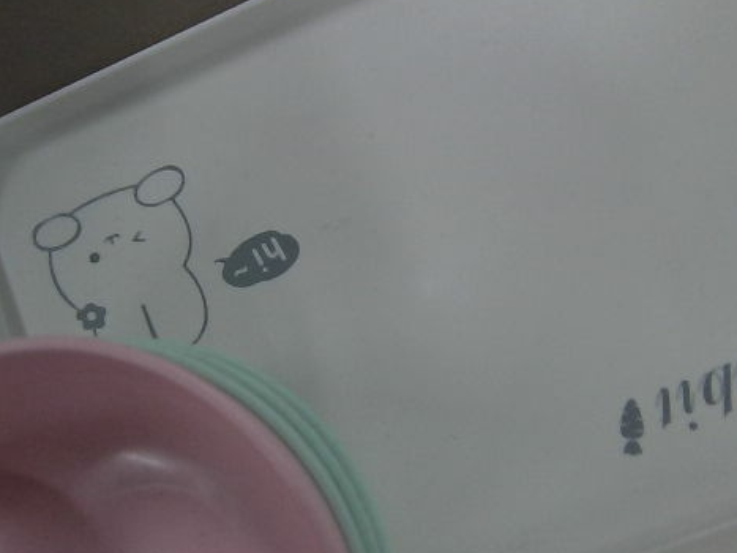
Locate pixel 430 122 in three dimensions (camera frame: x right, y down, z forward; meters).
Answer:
(0.020, -0.051, 0.245)

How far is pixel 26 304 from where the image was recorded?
25.5 centimetres

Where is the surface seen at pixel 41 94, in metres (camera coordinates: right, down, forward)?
(-0.119, -0.066, 0.259)

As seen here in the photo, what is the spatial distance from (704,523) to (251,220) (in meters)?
0.173

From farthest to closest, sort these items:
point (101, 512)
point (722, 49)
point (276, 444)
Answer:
point (722, 49) > point (101, 512) > point (276, 444)

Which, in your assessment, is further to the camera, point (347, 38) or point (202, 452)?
point (347, 38)

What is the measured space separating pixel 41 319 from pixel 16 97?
8.2cm

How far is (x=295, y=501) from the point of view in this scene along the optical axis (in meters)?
0.192

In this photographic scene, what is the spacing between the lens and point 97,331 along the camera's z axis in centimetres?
25.2

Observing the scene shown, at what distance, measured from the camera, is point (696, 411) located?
0.232m

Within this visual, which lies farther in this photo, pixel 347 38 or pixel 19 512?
pixel 347 38

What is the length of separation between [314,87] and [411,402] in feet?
0.364

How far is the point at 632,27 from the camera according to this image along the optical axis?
241 mm

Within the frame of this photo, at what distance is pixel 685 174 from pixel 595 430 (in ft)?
0.281

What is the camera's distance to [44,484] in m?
0.209

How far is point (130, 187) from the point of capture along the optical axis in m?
0.254

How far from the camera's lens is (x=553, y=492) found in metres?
0.234

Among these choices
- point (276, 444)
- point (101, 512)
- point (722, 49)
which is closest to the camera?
point (276, 444)

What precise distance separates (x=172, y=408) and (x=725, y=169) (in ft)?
0.601

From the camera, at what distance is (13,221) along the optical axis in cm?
25.7

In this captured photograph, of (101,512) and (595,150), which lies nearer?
(101,512)

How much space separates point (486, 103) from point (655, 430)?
4.61 inches

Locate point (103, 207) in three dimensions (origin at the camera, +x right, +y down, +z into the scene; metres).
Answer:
(-0.094, -0.024, 0.254)
